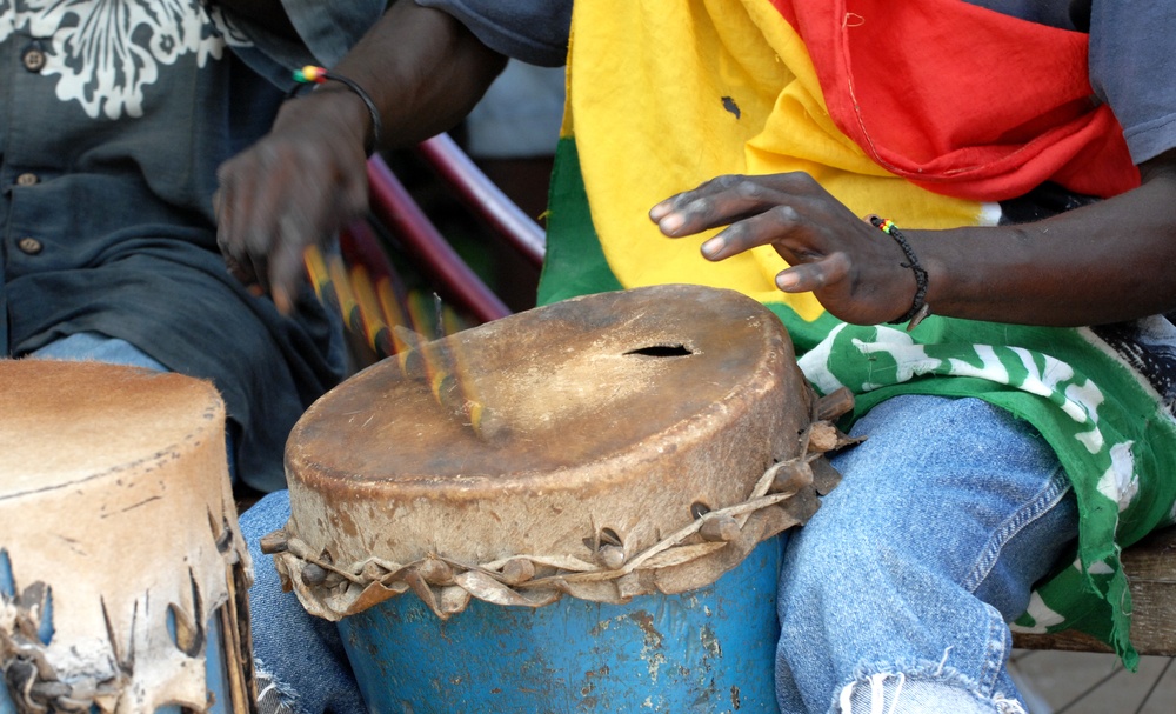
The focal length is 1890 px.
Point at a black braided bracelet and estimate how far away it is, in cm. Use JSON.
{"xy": [915, 267], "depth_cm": 119.7}
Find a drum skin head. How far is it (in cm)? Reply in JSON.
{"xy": [550, 433], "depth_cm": 113.3}
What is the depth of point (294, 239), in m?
1.20
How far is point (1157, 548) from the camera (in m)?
1.38
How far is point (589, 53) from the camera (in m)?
1.50
